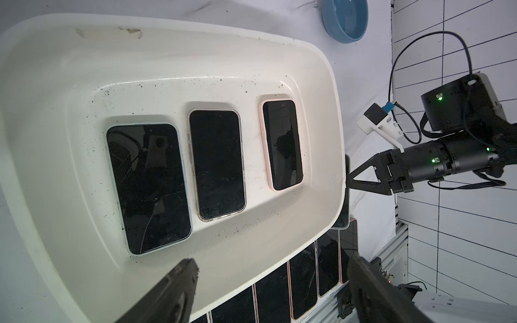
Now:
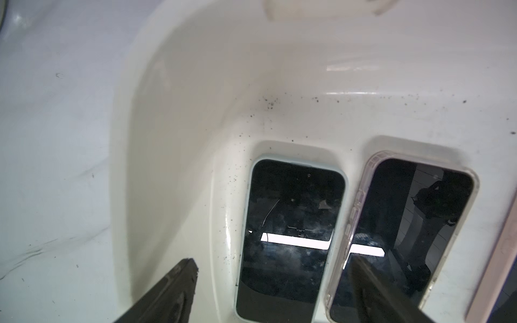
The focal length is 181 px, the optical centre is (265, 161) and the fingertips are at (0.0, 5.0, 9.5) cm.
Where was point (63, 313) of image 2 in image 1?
out of view
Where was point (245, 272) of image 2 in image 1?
[126, 213]
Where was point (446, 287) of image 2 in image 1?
[255, 173]
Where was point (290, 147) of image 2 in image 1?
[132, 117]
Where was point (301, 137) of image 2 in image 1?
[139, 110]
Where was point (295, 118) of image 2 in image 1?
[129, 98]
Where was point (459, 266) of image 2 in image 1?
[254, 160]
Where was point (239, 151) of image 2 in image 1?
[90, 128]
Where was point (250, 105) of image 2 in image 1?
[88, 94]
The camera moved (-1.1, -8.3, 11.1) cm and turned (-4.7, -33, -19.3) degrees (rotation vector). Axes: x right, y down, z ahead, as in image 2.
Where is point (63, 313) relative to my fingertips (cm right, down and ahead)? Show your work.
In image 1: out of view, so can't triangulate
Estimated depth ≈ 20.0 cm
Right of the camera ≈ -22.4 cm
Down from the camera ≈ 15.7 cm
Offset = (right, down, depth) − fingertips = (-22.4, 15.7, 20.0) − (0.0, 5.0, 9.5) = (-22.4, 10.7, 10.5) cm
Between the fingers? no
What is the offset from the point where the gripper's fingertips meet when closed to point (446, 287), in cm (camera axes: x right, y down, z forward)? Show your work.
In image 1: (255, 173)
Lens distortion: small
Without the rotation = (255, 173) rotated by (4.7, 33, 19.3) degrees = (365, 174)
Disparity in y = 174 − 287 = -113 px
Pixels from centre = 174 − 161 = 13 px
Depth = (focal length × move down − pixels from centre × move ahead) ÷ disparity = (181 × (-8.3) − 13 × 11.1) ÷ (-113) = (-1502.3 − 144.3) ÷ (-113) = -1646.6 ÷ (-113) = 14.6 cm
Right of the camera ≈ 14.6 cm
Down from the camera ≈ 9.6 cm
Offset = (right, down, depth) − fingertips = (14.6, 9.6, 14.6) − (0.0, 5.0, 9.5) = (14.6, 4.6, 5.1) cm
Between the fingers? no
